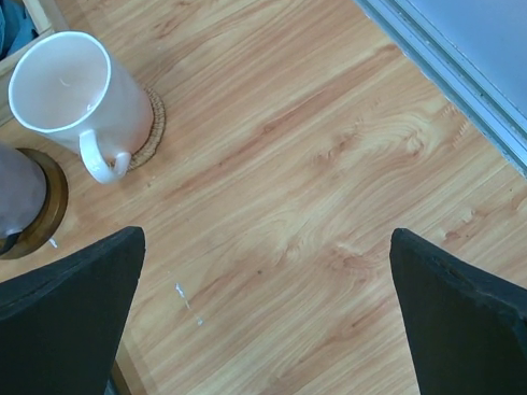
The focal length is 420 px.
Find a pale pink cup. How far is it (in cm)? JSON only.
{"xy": [72, 94], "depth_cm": 38.0}
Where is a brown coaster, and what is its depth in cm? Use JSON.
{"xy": [41, 230], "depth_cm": 38.5}
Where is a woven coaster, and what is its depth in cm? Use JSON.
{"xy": [146, 153], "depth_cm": 39.8}
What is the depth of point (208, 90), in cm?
41.2
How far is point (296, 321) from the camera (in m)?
0.338
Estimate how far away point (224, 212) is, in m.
0.374
